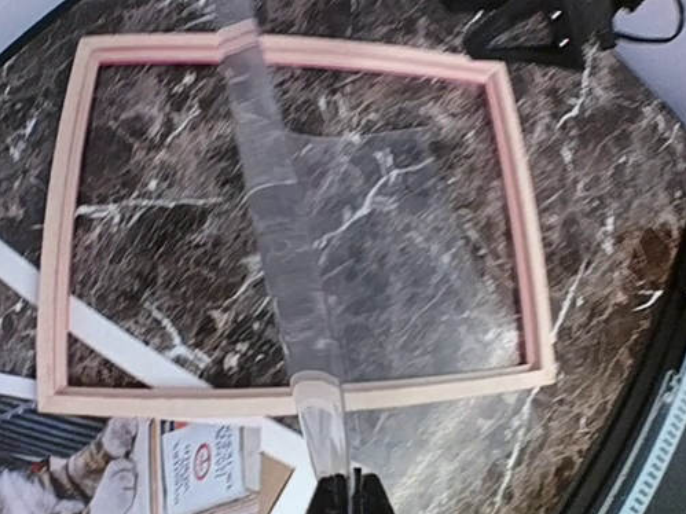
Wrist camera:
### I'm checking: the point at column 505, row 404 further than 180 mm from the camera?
yep

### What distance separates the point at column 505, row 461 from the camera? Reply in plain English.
Along the camera's viewing axis, the point at column 505, row 461 is 385 mm out.

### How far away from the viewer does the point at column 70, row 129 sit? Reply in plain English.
The point at column 70, row 129 is at a depth of 344 mm.

